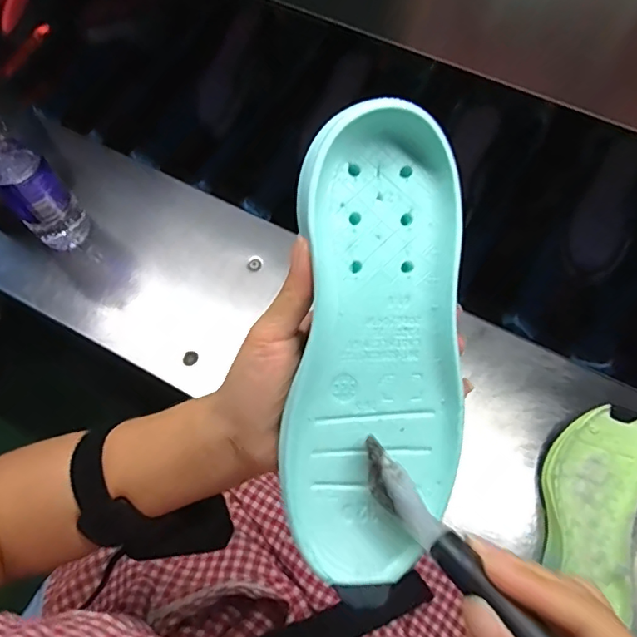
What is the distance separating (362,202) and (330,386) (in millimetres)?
90

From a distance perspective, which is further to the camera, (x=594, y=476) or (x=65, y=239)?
(x=65, y=239)

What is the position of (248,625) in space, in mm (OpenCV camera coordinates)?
(-54, 237, 403)

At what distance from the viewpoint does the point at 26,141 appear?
0.62 metres

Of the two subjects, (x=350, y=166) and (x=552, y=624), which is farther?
(x=350, y=166)

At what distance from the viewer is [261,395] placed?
256 millimetres

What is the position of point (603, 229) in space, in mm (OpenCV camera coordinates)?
(362, -113, 664)

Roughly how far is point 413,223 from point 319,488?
0.14m

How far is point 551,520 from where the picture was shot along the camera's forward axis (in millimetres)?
499

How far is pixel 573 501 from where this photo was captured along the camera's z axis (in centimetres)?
51.6

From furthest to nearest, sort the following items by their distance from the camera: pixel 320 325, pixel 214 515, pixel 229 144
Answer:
pixel 229 144
pixel 214 515
pixel 320 325

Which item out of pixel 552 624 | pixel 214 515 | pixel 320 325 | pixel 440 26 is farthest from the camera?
pixel 440 26

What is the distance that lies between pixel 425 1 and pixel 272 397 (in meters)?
0.53

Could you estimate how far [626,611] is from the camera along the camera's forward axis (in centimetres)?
46.6

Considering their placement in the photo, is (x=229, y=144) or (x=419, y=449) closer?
(x=419, y=449)

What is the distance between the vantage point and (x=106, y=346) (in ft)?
2.10

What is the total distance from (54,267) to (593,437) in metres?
0.65

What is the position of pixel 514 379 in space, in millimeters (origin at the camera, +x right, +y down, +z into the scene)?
(216, 68, 577)

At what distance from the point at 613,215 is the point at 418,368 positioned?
0.54 meters

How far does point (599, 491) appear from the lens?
1.715 feet

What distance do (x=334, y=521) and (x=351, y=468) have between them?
2.6 centimetres

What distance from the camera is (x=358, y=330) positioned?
25.3 cm

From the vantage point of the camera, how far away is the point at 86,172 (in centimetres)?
71.6
